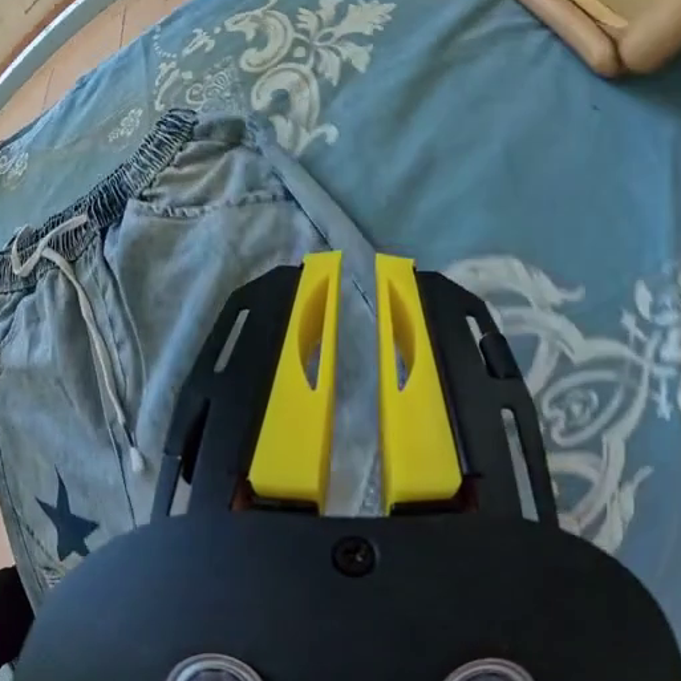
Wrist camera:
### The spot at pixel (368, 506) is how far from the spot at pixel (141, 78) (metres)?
0.432 m

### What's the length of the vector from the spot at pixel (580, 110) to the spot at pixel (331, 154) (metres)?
0.174 m

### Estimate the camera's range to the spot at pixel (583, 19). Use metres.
0.154 m

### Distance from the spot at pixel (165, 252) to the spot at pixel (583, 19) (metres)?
0.339 m

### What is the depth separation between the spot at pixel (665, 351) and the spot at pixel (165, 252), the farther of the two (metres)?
0.069 m

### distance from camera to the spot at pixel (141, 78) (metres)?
0.289 m

